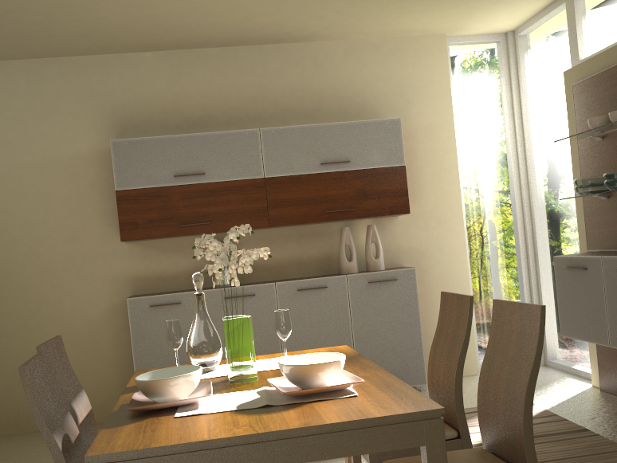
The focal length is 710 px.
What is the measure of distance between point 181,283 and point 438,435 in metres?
4.09

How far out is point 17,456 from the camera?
4943mm

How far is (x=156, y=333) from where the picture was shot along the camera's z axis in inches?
215

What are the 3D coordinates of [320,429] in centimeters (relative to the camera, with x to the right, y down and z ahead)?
(3, 55, 195)

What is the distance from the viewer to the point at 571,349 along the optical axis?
5861mm

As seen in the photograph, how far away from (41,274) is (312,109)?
2611mm

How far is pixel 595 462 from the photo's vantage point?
3.67 meters

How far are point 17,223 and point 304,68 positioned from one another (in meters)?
2.67

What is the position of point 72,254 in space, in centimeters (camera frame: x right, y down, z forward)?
(-191, 19, 571)

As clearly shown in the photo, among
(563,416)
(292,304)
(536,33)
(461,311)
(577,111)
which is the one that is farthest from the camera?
(536,33)

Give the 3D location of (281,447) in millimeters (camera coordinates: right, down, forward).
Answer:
(-74, 598, 1935)

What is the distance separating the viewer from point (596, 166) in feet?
16.4

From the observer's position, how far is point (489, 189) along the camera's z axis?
6.36 m

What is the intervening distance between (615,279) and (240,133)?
293 cm

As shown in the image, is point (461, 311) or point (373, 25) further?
point (373, 25)

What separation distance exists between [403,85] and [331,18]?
1.00 meters

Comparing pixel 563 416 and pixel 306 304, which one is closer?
pixel 563 416

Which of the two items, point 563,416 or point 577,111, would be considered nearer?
point 563,416

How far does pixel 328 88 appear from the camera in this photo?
6.06 m

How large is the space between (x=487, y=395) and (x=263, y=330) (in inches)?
125

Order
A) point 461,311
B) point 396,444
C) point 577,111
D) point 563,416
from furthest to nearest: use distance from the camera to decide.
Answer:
point 577,111 → point 563,416 → point 461,311 → point 396,444

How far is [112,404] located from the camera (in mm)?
5714

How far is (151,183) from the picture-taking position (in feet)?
18.0
